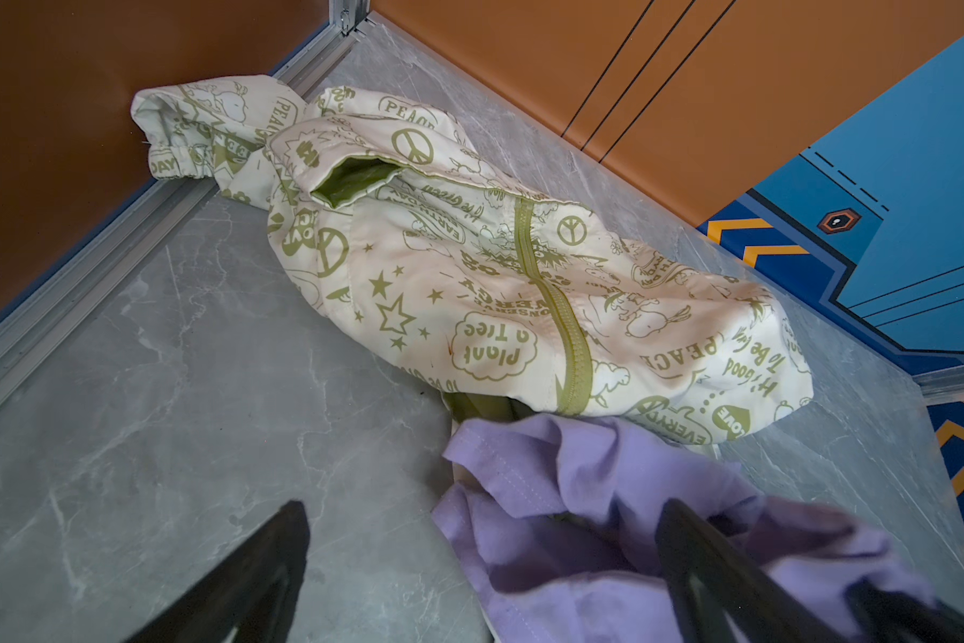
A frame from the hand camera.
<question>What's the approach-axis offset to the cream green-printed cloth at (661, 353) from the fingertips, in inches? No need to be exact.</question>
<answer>5 in</answer>
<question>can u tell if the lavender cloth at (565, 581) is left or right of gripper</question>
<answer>Right</answer>
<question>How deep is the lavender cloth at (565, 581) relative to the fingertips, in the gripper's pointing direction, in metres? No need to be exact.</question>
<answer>0.05 m</answer>
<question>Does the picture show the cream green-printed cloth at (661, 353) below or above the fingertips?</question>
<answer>Above</answer>
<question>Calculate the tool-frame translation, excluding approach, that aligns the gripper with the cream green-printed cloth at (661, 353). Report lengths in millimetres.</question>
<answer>110 mm right and 32 mm down</answer>
